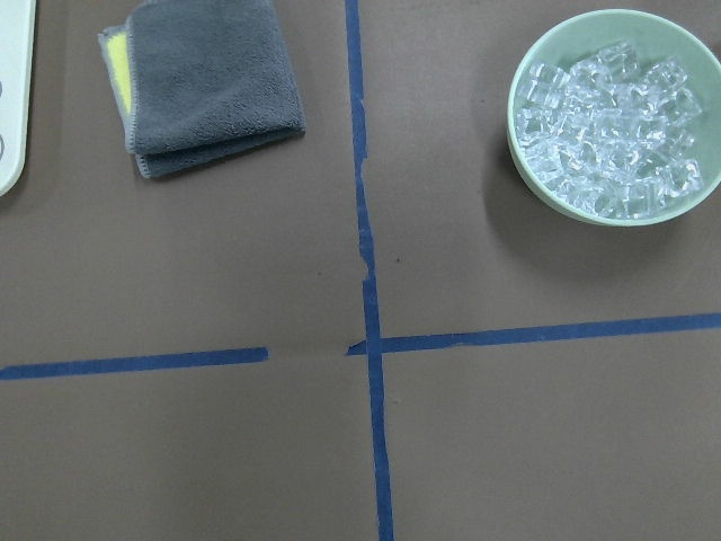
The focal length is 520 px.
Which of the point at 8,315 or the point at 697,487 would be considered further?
the point at 8,315

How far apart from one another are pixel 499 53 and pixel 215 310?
0.274 metres

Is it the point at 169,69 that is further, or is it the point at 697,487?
the point at 169,69

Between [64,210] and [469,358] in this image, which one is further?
[64,210]

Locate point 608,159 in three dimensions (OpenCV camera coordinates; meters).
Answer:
(0.157, -0.069, 0.330)

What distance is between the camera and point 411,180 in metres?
0.367

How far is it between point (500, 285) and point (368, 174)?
0.394ft

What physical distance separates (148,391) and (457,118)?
288 mm

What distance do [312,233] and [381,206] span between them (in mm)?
52

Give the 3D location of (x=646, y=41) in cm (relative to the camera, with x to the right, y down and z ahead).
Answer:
(18.2, -14.5, 33.2)

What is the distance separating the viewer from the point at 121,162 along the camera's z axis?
1.239 feet

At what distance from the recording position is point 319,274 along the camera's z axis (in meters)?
0.361

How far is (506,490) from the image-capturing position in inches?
13.27

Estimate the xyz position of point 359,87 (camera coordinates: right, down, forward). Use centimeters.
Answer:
(-0.1, -13.2, 37.9)

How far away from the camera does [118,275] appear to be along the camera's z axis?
1.202 feet

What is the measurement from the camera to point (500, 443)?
34.1 centimetres

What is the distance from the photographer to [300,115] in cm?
36.9

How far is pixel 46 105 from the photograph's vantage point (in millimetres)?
386

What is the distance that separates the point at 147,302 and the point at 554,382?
283 mm

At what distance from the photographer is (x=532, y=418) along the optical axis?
0.342 meters

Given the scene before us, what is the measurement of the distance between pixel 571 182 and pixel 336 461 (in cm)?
23.5
